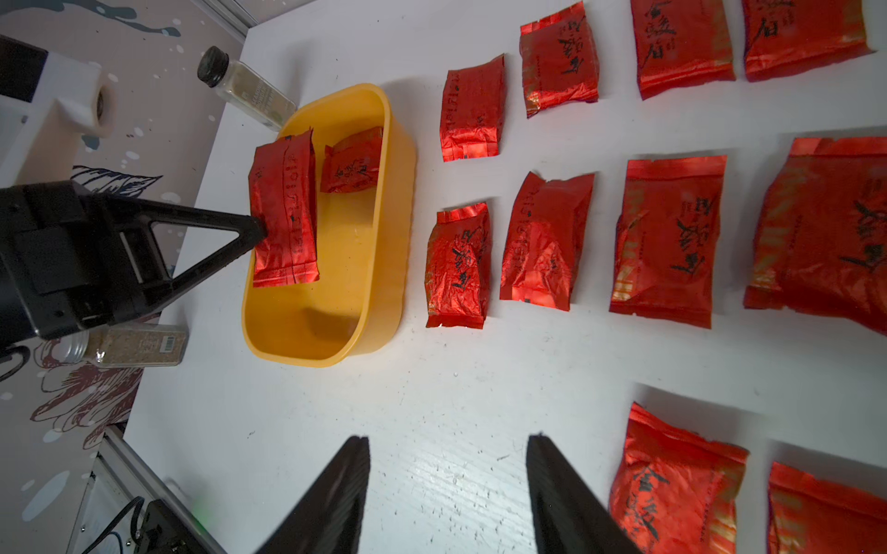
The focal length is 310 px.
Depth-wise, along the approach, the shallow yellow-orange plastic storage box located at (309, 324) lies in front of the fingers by 22.4 centimetres.
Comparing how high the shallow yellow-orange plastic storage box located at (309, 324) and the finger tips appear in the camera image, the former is higher.
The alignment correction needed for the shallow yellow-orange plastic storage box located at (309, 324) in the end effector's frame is 15.3 centimetres left and 11.5 centimetres down.
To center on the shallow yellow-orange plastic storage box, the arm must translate left.
